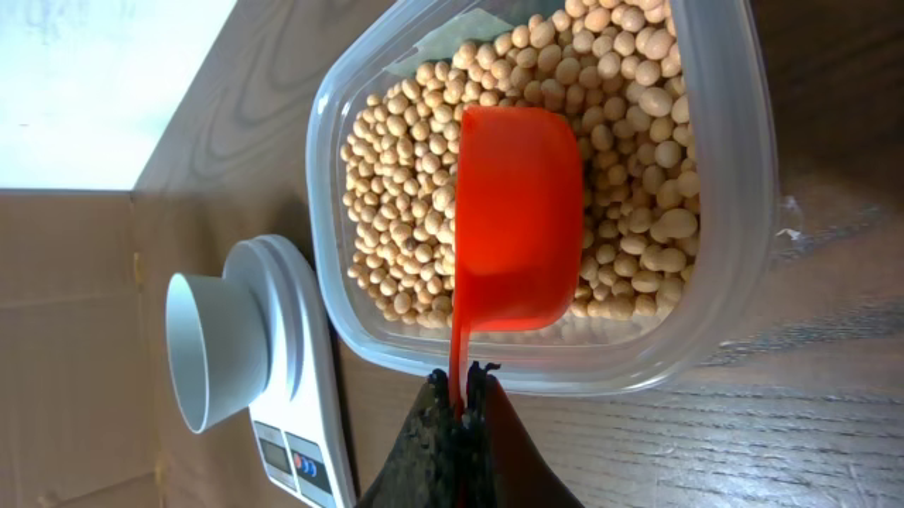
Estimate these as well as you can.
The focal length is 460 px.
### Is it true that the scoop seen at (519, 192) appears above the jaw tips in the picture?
yes

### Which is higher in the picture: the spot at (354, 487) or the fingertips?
the fingertips

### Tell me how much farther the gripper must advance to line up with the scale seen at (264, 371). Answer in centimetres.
19.6

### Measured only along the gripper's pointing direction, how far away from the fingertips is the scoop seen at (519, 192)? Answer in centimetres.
3.0

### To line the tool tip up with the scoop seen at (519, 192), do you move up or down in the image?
up

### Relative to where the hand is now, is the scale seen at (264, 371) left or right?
left

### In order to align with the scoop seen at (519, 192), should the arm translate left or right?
right

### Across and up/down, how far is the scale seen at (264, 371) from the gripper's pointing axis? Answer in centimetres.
13.6 to the left, then 14.9 down

